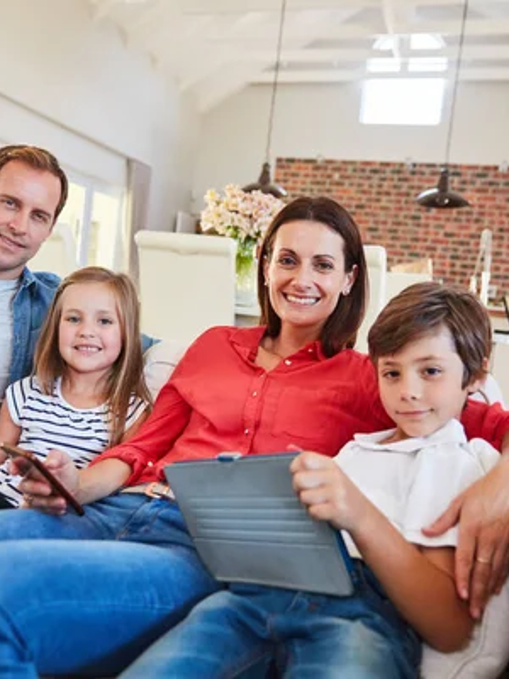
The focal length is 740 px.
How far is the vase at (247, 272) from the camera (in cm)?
397.7
